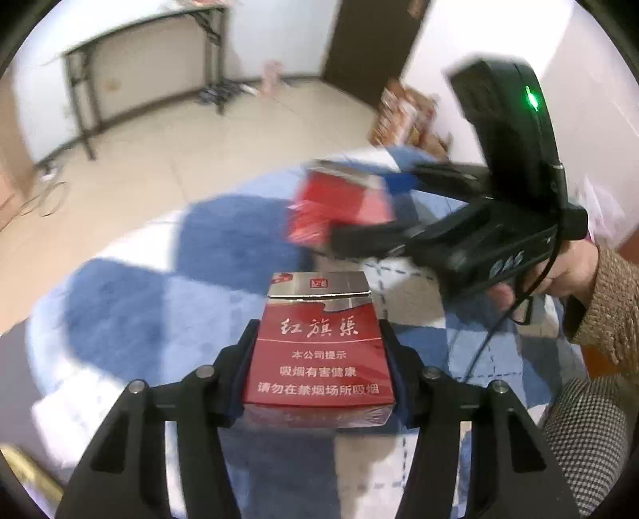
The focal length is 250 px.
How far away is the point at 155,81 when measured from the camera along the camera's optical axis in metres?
1.062

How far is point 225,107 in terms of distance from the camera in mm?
1291

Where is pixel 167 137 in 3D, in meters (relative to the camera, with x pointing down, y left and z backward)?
(-0.689, 0.832, -1.056)

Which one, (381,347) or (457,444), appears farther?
(381,347)

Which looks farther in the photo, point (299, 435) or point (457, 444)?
point (299, 435)

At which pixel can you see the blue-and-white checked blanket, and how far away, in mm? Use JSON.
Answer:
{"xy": [132, 304], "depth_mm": 152}

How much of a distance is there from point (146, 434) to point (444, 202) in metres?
0.338

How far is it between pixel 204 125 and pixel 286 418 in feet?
4.958

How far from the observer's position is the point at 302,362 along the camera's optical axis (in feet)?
0.286

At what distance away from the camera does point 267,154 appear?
3.606 ft

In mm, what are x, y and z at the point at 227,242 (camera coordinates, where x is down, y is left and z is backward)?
(-16, 75, -195)

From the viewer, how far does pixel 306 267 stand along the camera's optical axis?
0.200m

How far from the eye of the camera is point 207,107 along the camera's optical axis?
1.274 metres

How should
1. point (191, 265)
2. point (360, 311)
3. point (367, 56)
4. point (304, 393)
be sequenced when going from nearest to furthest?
point (304, 393) → point (360, 311) → point (191, 265) → point (367, 56)

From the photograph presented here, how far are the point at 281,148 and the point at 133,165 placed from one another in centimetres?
79.0

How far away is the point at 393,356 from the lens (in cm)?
8.6

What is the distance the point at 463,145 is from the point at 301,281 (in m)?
1.352

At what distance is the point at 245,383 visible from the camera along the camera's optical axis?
7.8 centimetres
